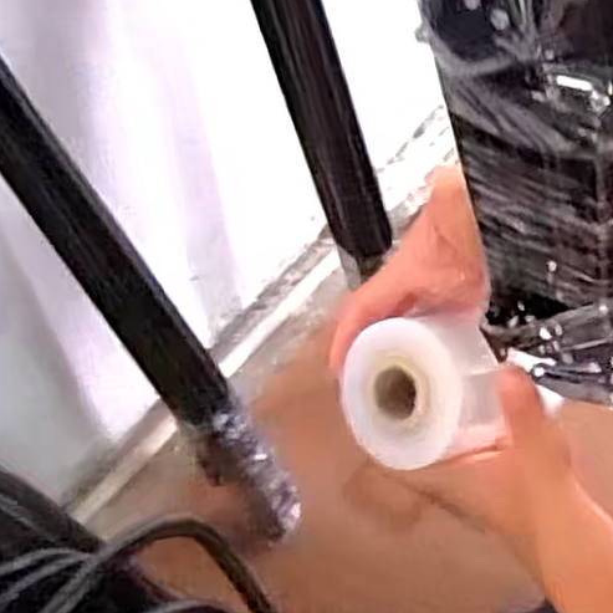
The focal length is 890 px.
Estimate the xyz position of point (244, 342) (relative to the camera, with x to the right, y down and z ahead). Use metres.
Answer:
(-0.092, 0.056, 1.380)

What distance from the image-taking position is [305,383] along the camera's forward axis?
1310 millimetres

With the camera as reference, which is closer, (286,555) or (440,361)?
(440,361)

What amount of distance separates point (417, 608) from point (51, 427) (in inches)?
20.61

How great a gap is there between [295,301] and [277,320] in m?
0.043

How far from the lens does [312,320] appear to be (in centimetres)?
140.0

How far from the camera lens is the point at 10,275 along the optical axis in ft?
3.563

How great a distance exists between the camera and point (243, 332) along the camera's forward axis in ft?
4.566

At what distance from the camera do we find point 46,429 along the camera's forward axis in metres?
1.158

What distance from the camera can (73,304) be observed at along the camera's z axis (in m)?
1.160

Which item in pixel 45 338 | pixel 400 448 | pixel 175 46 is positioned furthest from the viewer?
pixel 45 338

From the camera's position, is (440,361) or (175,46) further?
(175,46)

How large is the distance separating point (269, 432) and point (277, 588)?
0.229 m

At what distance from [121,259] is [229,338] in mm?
523

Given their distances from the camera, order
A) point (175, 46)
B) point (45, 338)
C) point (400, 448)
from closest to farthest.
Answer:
1. point (400, 448)
2. point (175, 46)
3. point (45, 338)

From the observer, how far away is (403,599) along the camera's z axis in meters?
1.149

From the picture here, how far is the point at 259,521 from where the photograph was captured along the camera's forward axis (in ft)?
3.852

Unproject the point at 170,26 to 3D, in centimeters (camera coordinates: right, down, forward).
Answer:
(-15.1, -31.8, 101.7)

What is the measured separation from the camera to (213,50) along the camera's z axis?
3.526 ft

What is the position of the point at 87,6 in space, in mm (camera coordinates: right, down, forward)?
(-228, -316, 950)

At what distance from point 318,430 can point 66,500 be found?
348 millimetres

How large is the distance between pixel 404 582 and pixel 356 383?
2.763 feet
